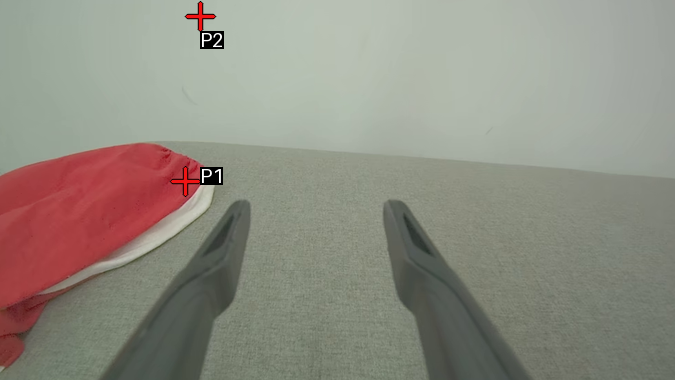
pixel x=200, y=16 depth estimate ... 51.9 centimeters
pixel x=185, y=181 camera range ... 30.8 centimeters
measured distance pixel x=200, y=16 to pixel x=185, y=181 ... 35.4 centimeters
